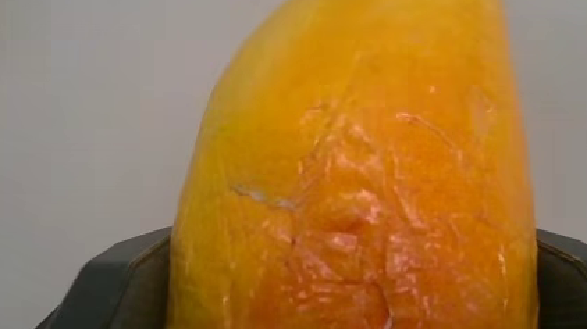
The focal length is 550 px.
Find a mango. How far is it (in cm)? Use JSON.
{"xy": [354, 265], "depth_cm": 6.4}
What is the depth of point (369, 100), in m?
0.069
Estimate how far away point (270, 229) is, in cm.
6.7
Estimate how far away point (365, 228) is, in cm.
6.5
